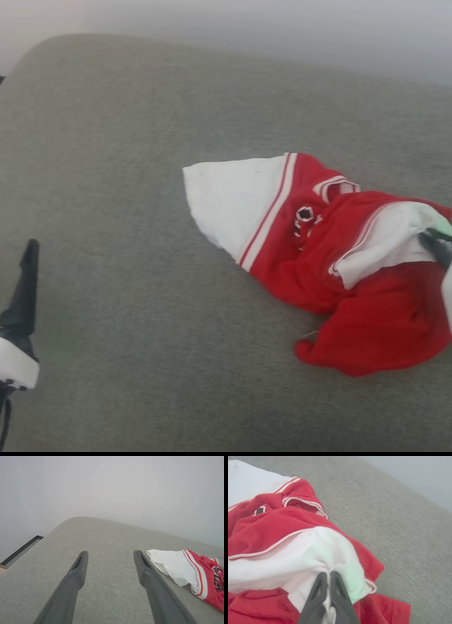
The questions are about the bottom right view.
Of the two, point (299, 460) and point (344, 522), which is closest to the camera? point (344, 522)
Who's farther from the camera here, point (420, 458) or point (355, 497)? point (420, 458)
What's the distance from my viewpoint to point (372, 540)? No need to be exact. 0.21 metres
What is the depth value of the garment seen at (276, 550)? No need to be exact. 0.12 metres
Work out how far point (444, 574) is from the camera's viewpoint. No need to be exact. 0.20 metres
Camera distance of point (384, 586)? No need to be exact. 0.18 metres
